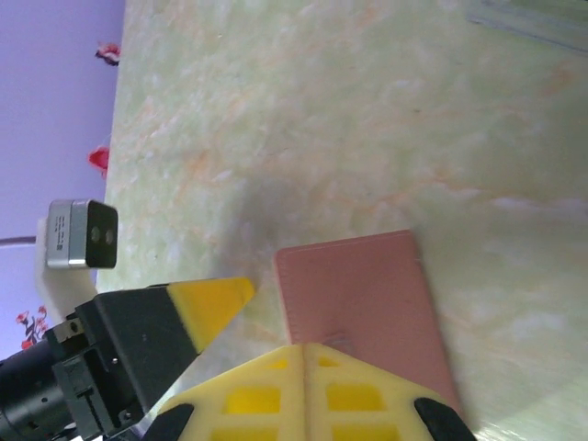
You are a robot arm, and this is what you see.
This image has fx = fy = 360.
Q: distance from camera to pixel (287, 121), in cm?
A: 27.3
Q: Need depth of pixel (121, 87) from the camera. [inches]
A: 20.3
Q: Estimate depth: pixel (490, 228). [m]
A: 0.171
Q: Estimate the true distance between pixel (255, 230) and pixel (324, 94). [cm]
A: 11.6
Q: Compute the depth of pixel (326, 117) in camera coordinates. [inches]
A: 9.7
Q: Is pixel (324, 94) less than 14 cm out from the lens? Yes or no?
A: no
